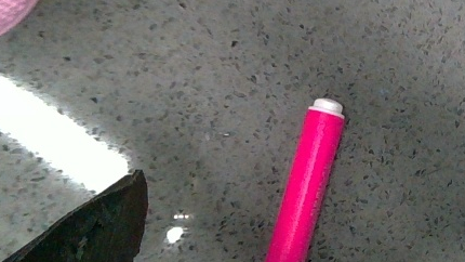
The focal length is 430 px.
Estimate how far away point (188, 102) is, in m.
0.171
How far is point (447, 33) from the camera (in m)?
0.192
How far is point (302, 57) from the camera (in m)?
0.180
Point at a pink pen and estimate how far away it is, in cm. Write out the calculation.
Pixel: (323, 125)
Opposite edges: (276, 223), (312, 233)
Span in the image = sqrt((312 - 276)^2 + (233 - 223)^2) = 37 px
Actual span ≈ 1.4 cm
Depth = focal length * actual span / span in the image = 430 * 1.4 / 37 = 16.3 cm
